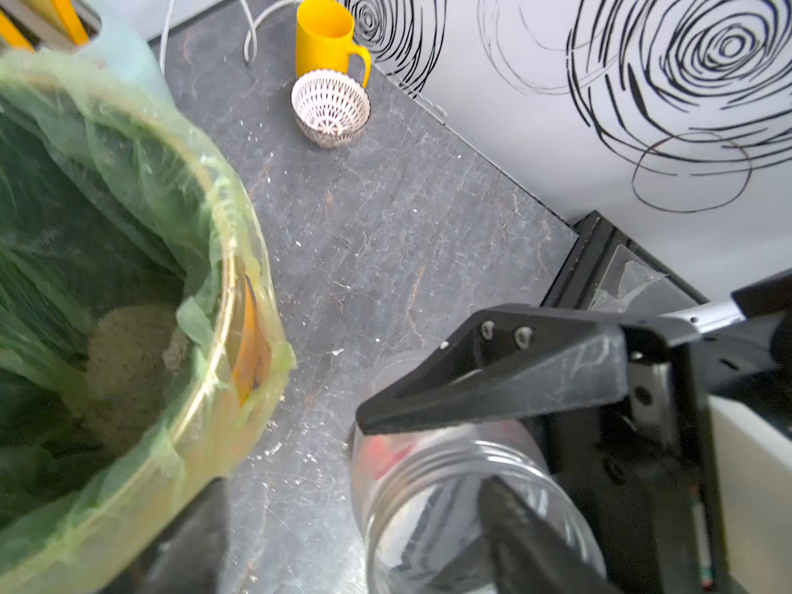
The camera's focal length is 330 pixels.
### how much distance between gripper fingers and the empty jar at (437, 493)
~24 millimeters.

